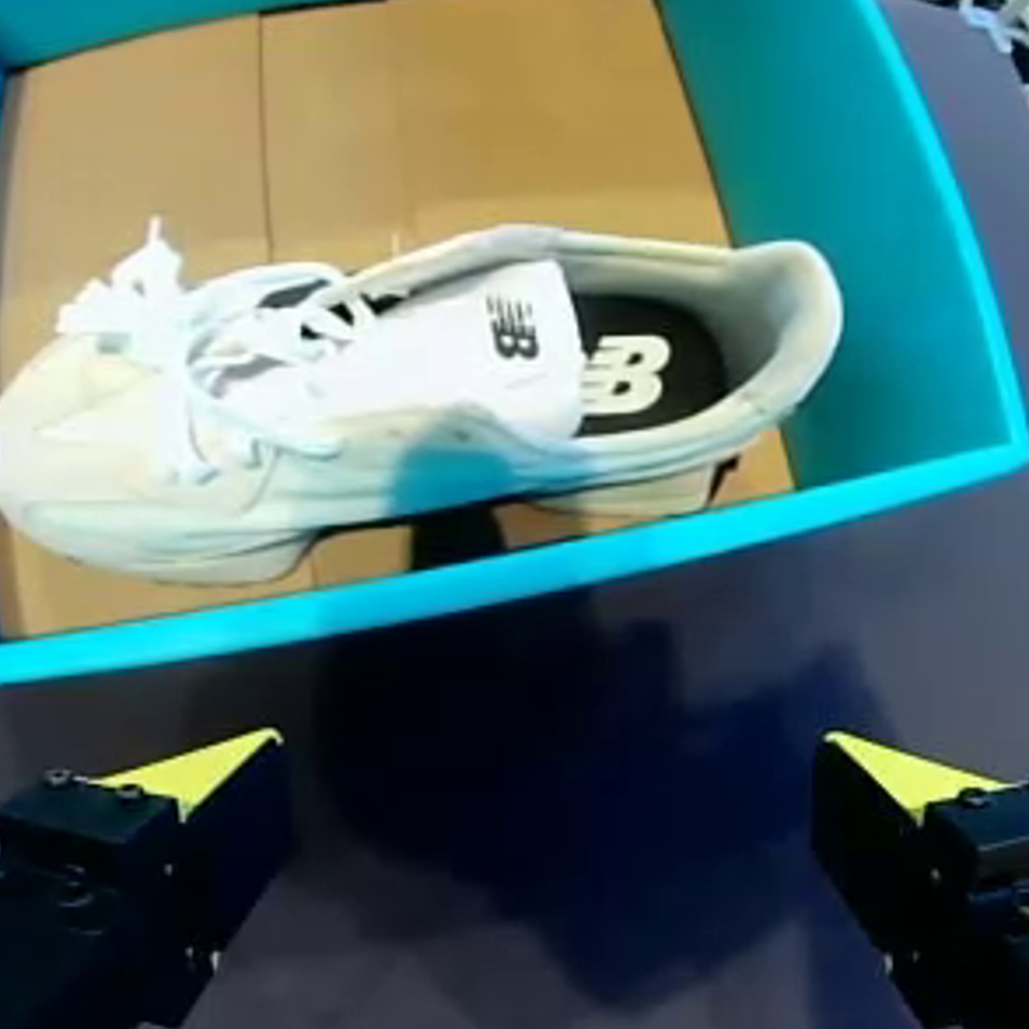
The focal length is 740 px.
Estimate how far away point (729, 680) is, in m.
0.307
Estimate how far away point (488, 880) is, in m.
0.273
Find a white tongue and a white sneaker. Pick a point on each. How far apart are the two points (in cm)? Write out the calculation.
White tongue: at (488, 337), depth ≈ 19.4 cm
White sneaker: at (222, 421), depth ≈ 18.2 cm
Offset in the image plane ≈ 7.4 cm
Depth offset = 19.4 - 18.2 = 1.2 cm
Total distance = sqrt(offset in the image plane^2 + depth offset^2) = sqrt(7.4^2 + 1.2^2) = 7.5 cm
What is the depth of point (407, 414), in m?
0.176
